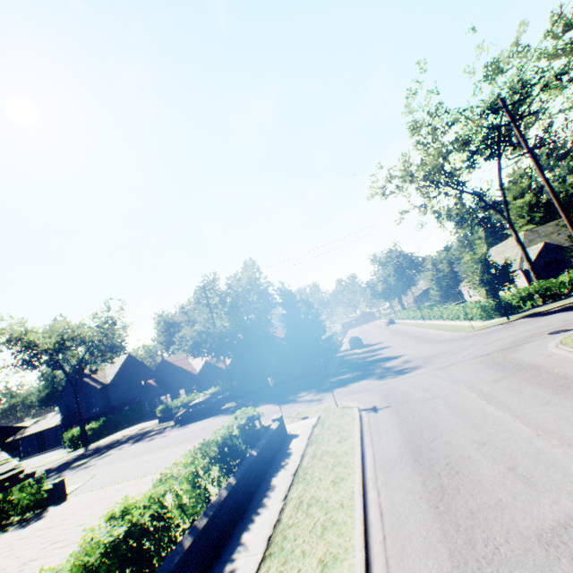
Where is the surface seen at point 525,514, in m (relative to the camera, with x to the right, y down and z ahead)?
(4.04, 3.86, 4.85)

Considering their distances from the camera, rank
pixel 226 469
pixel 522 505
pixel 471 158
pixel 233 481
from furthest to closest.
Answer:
pixel 471 158, pixel 226 469, pixel 233 481, pixel 522 505

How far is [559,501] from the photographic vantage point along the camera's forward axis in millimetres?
4863

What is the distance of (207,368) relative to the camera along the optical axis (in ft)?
134

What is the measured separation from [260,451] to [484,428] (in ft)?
23.3

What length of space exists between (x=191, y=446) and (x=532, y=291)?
30.3 metres

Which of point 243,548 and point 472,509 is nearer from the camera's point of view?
point 472,509

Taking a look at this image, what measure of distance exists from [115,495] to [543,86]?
40482 mm

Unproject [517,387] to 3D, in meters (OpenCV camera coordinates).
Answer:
(8.02, 3.50, 9.97)

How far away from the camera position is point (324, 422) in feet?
42.5

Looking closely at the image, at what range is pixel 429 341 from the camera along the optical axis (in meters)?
25.9

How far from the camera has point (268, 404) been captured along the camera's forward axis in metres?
22.2

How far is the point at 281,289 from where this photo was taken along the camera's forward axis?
33125mm

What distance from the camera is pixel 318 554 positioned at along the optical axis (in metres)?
5.37

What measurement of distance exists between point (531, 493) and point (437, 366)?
1178 centimetres

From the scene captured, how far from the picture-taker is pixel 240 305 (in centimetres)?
2980

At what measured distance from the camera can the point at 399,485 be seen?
678cm

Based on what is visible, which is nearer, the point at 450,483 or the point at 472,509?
the point at 472,509

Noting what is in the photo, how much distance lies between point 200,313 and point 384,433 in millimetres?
25699

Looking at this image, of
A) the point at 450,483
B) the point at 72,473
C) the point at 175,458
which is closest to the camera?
the point at 450,483

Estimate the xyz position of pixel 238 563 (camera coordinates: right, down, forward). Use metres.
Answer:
(-0.98, 5.66, 5.86)

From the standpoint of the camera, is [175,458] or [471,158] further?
[471,158]

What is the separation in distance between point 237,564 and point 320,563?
1893mm
